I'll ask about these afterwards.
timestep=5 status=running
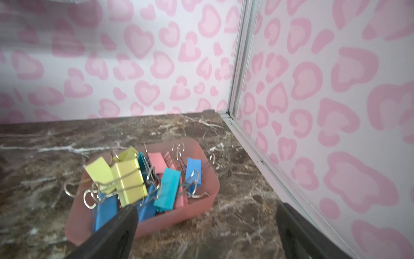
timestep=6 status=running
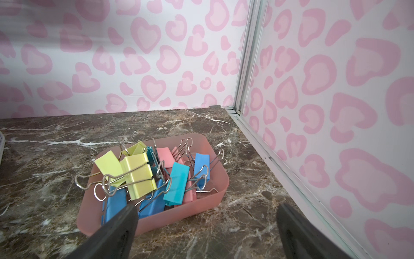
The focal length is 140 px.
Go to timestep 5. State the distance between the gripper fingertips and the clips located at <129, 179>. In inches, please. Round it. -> 6 in.
